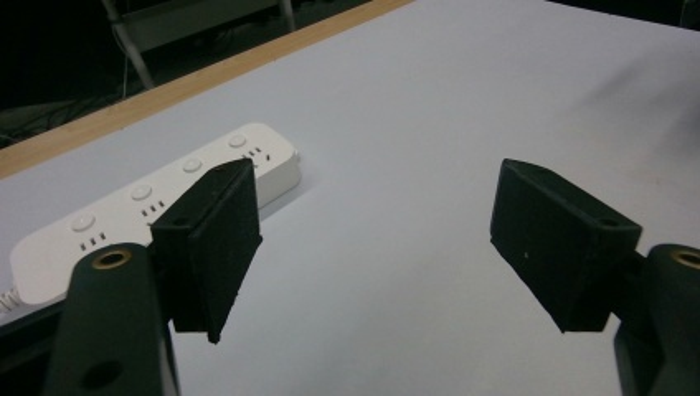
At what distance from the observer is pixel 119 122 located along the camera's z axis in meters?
0.424

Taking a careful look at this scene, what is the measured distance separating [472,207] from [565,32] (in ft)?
1.187

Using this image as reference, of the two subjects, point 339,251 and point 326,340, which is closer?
point 326,340

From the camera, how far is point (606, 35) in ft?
1.523

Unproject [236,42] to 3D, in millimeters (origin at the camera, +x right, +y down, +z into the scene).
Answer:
(-575, -794, 1811)

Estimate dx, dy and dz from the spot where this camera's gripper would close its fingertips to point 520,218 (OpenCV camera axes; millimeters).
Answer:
(36, 4, -16)

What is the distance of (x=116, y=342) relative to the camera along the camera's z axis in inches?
2.05

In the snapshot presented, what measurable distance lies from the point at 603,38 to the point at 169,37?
1589mm

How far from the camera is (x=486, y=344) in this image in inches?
8.20

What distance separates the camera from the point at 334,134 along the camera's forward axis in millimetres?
356

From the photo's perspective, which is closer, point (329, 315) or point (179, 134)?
point (329, 315)

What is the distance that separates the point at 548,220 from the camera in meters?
0.085

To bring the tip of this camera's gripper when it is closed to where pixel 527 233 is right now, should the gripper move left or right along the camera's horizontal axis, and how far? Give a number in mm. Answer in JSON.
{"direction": "right", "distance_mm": 37}

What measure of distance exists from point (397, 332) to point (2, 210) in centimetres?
35.2

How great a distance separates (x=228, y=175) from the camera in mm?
95

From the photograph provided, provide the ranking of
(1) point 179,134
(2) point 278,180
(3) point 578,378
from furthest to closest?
(1) point 179,134, (2) point 278,180, (3) point 578,378

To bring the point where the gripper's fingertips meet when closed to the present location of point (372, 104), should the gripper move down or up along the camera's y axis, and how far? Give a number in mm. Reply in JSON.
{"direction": "up", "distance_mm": 103}

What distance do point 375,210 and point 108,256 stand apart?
22.4 centimetres

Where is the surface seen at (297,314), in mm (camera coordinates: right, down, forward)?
(-33, 74, 229)

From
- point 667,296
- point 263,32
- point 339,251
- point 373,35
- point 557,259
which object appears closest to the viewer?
point 667,296

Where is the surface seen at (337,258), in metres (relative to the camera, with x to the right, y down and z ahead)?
(-0.009, 0.043, 0.256)

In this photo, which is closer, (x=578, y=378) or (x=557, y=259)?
(x=557, y=259)

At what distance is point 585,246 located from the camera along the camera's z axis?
0.074m

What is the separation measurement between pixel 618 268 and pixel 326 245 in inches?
8.07

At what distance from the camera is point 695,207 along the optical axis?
0.265 m

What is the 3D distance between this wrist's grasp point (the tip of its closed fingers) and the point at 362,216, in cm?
17.0

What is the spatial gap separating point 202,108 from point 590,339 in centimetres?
40.8
